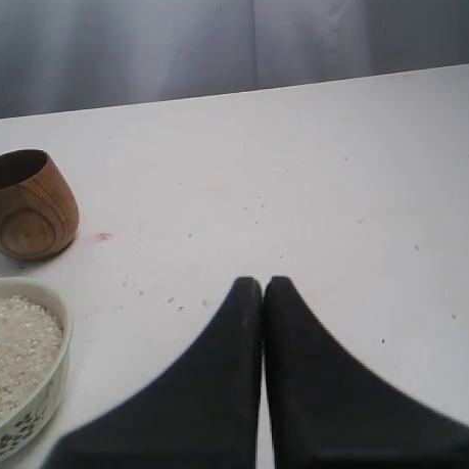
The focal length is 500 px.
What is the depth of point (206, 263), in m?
0.404
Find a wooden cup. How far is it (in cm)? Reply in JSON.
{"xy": [20, 195], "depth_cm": 38.3}
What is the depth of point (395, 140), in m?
0.533
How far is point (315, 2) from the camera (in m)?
0.754
